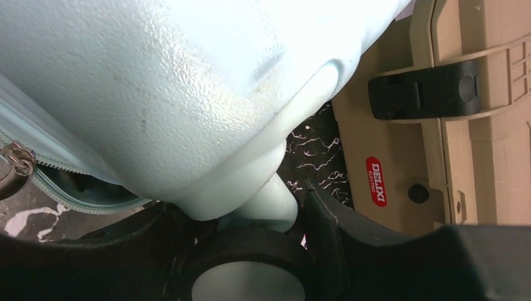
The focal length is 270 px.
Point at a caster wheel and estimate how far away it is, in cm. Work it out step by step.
Pixel: (248, 264)
Endpoints: (184, 264), (312, 264)
Size in the image = 312 - 184 = 128 px
Actual size ≈ 4.6 cm
Distance = focal length · actual size / size in the image = 270 · 4.6 / 128 = 9.7 cm
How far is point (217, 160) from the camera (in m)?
0.07
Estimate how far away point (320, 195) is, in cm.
11.6
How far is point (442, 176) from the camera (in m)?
0.29
